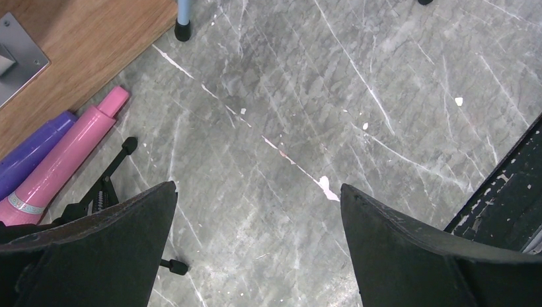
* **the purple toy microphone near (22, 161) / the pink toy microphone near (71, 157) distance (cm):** 5.8
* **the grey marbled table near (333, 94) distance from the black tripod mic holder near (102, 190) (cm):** 28.8
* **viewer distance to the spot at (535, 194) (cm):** 29.8
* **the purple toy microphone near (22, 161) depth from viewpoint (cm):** 32.8
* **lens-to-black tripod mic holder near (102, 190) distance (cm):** 32.2
